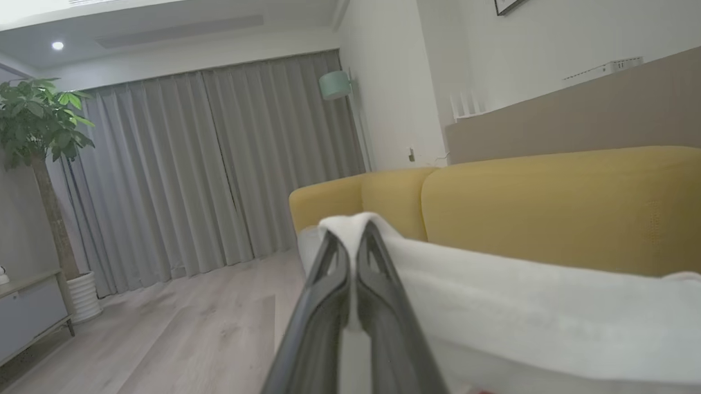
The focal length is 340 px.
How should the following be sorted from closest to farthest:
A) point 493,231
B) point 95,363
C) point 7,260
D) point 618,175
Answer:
point 618,175 → point 493,231 → point 95,363 → point 7,260

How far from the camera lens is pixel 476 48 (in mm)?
1950

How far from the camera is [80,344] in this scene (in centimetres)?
215.9

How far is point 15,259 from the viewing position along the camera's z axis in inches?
95.76

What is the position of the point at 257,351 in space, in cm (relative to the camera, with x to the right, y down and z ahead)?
(-45.0, 74.6, 160.8)

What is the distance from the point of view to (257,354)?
1580mm

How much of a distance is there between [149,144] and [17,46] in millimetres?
1286

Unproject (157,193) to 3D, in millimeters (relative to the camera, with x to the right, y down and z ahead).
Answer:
(-2002, -33, 3474)

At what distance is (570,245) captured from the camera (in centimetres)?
85.5

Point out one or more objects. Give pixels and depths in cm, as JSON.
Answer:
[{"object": "yellow sofa backrest", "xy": [585, 207], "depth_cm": 79.4}, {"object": "wooden floor", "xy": [184, 339], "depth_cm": 192.7}]

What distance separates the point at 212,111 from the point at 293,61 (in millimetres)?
1043

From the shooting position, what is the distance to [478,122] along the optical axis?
165.4 centimetres

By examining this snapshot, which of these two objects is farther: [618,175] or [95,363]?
[95,363]

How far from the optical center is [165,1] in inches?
104.69

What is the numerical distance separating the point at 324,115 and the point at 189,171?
5.171ft

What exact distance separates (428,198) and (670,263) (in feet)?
3.441

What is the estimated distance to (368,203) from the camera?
275.5 centimetres

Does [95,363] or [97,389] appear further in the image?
[95,363]
